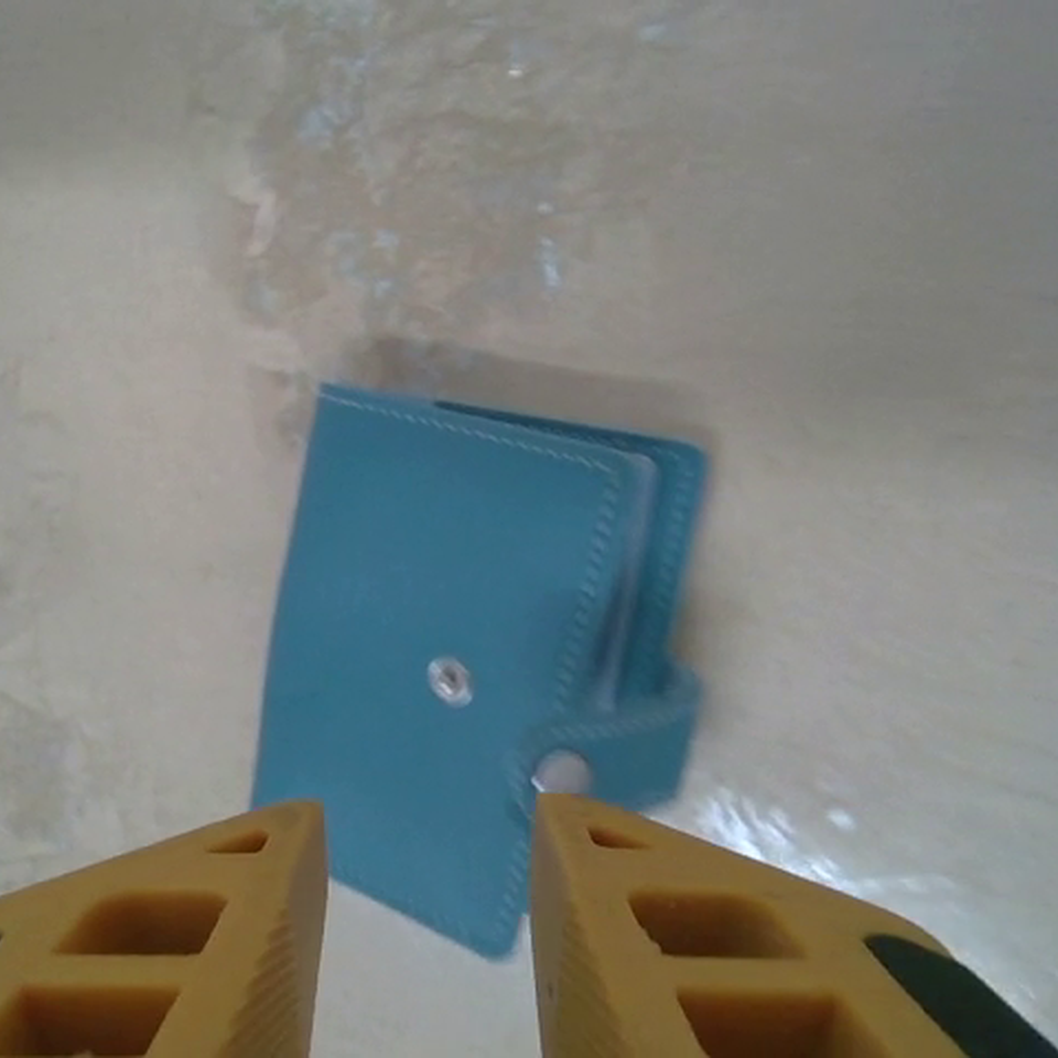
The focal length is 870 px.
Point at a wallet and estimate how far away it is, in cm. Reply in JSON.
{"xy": [470, 662], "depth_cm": 17.3}
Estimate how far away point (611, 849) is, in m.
0.078
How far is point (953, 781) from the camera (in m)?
0.156
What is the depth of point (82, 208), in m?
0.223
